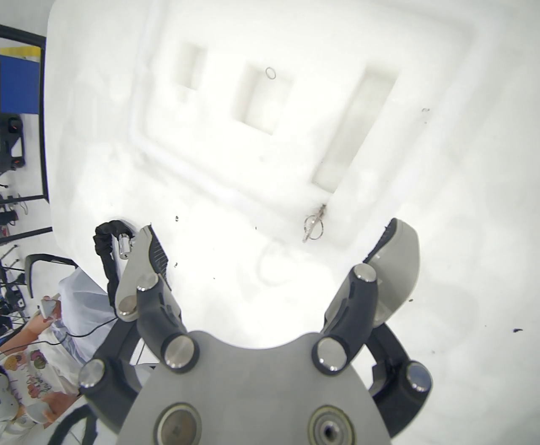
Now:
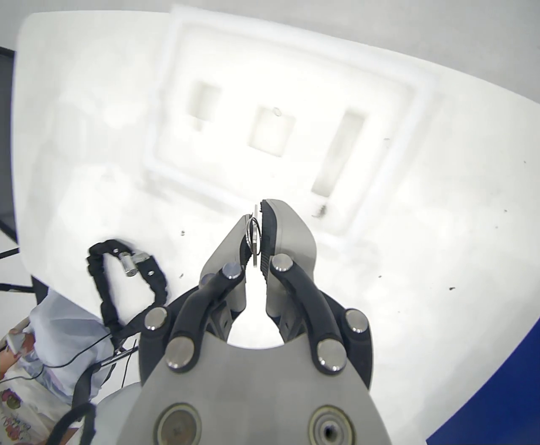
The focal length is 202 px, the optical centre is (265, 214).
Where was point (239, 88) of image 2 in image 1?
[227, 46]
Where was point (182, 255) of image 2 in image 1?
[175, 243]
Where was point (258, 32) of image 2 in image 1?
out of view
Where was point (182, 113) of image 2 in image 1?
[169, 83]
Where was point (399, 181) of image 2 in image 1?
[444, 175]
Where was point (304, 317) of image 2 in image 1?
on the gripper
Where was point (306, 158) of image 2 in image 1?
[307, 136]
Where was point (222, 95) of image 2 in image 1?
[209, 57]
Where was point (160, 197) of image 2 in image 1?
[156, 179]
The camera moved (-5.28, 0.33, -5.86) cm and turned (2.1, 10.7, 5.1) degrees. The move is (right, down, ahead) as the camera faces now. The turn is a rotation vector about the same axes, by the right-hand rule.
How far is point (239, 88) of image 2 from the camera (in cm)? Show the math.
Match in image 1: (227, 46)
Lens distortion: too large to triangulate
Depth by eye ≈ 23.8 cm
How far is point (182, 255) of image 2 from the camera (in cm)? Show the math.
Match in image 1: (175, 243)
Lens distortion: small
Without the rotation = (175, 243) rotated by (-2.1, -10.7, -5.1) degrees = (128, 265)
Disparity in x = 128 − 182 = -54 px
Pixels from centre = 128 − 265 = -137 px
Depth = (focal length × move right − pixels from centre × move ahead) / disparity = (202 × (-5.28) − (-137) × (-5.86)) / (-54) = (-1066.56 − 802.82) / (-54) = -1869.38 / (-54) = 34.6 cm
